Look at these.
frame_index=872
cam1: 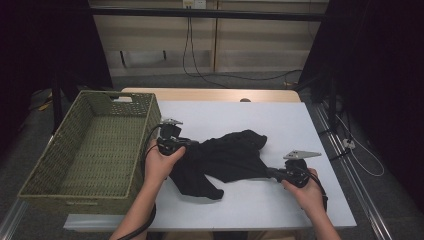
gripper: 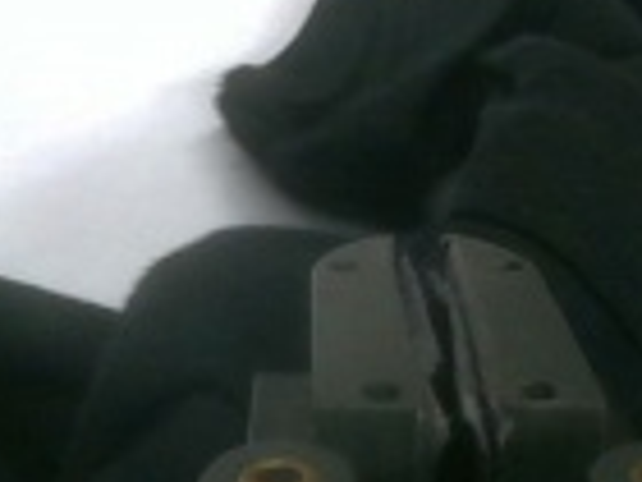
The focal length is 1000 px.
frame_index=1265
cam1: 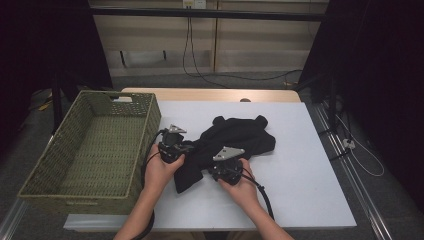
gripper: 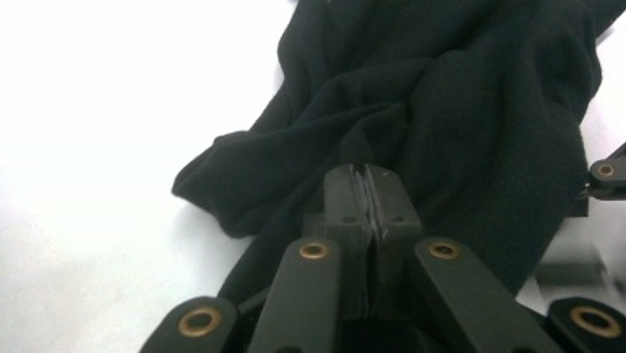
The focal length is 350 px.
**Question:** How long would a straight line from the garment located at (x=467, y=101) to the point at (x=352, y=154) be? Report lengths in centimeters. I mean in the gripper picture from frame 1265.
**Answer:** 6.3

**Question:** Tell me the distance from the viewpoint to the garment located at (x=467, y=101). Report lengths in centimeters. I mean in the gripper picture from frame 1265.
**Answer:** 14.8

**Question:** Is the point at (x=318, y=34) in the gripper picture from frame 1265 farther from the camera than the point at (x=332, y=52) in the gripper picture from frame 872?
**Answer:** no

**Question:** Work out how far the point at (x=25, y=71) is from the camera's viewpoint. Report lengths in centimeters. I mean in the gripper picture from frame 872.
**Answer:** 20.5

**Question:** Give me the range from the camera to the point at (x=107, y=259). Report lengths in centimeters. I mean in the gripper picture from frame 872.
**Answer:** 19.0

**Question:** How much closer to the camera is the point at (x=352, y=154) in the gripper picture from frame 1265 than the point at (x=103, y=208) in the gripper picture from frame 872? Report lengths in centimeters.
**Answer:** 7.2

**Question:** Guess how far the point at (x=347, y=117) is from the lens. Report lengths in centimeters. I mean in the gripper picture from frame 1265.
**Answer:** 13.1

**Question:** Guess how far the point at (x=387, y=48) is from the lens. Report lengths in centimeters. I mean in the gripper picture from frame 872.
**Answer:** 21.6

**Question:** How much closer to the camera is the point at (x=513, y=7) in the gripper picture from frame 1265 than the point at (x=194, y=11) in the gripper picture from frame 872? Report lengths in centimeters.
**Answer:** 5.5

